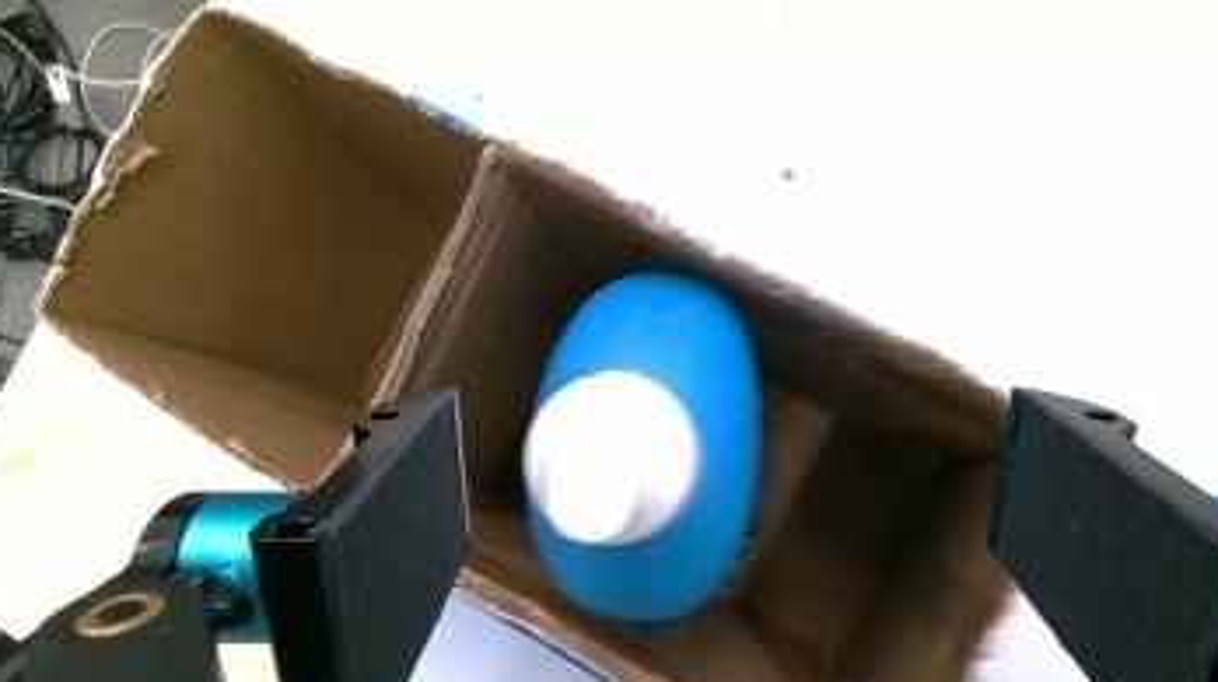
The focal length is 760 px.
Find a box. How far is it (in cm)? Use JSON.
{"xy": [334, 253], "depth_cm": 29.9}
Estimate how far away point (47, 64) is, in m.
1.220
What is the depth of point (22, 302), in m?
1.226
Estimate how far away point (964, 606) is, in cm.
18.0
